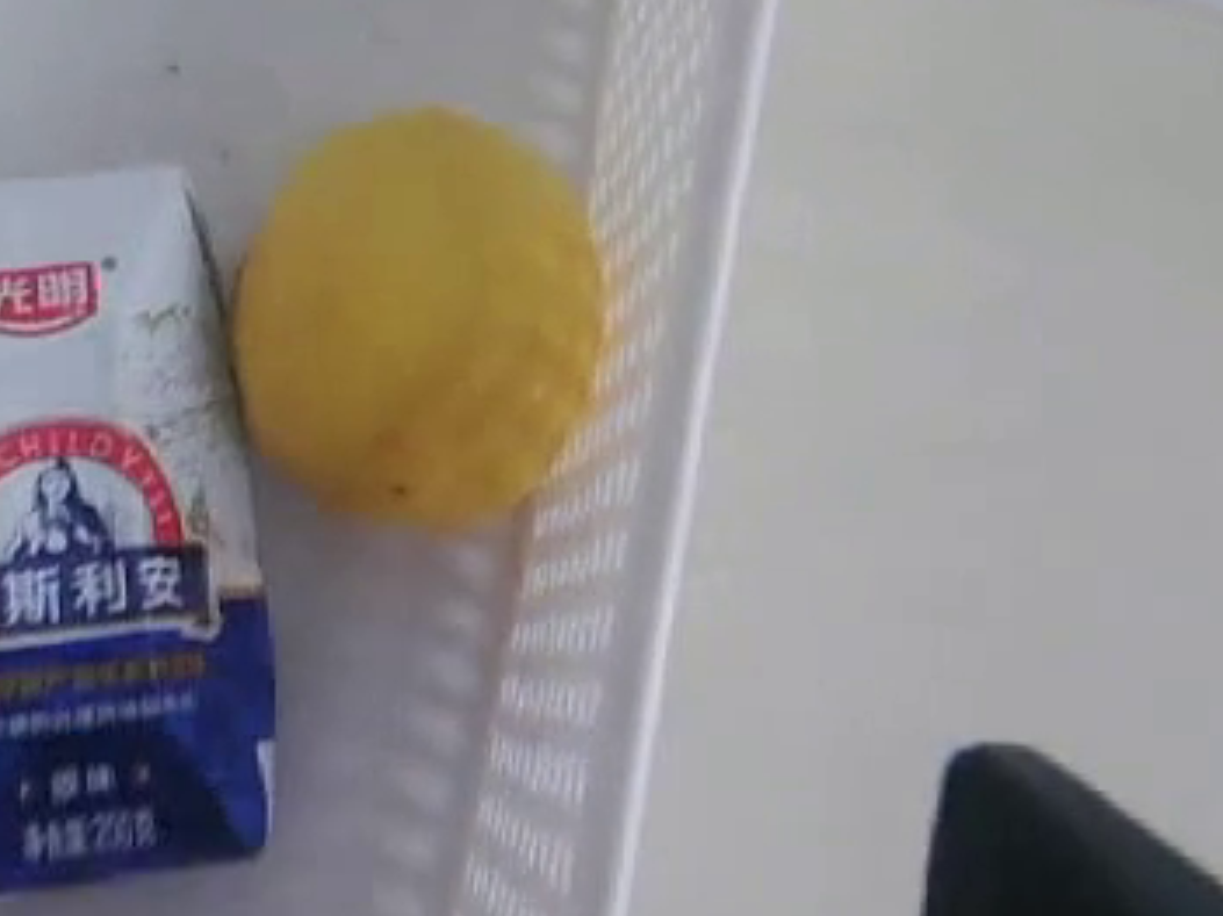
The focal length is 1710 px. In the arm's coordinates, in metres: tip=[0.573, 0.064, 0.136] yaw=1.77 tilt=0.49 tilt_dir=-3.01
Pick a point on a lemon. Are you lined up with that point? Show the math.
Lemon: pixel (423, 280)
Where the gripper would land: (375, 731)
Error right in the image ≈ 0.004 m
Error up in the image ≈ 0.065 m
Image right, in the arm's axes = (cos(yaw), sin(yaw)) = (cos(1.77), sin(1.77)) = (-0.198, 0.980)
Image up, in the arm's axes = (-sin(yaw), cos(yaw)) = (-0.980, -0.198)
Move = error right * image right + error up * image up = 0.004 * (-0.198, 0.980) + 0.065 * (-0.980, -0.198) = (-0.064, -0.009) m
New position = tip + move = (0.573, 0.064) + (-0.064, -0.009) = (0.509, 0.055) m
Distance to move = sqrt((-0.064)^2 + (-0.009)^2) = 0.065 m
Lined up (within 0.02 m)? 0.065 >= 0.02, so no
